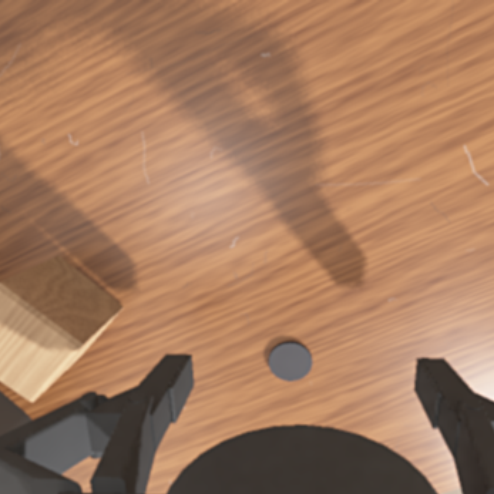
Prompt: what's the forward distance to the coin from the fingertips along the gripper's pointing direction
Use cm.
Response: about 2.1 cm

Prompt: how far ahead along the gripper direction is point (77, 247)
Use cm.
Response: about 1.9 cm

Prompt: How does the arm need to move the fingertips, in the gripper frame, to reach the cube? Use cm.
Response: left 9.0 cm, up 2.3 cm, back 1.3 cm

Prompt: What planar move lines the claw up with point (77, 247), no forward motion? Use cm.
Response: left 9.3 cm, up 4.3 cm

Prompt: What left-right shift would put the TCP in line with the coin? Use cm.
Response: left 0.6 cm

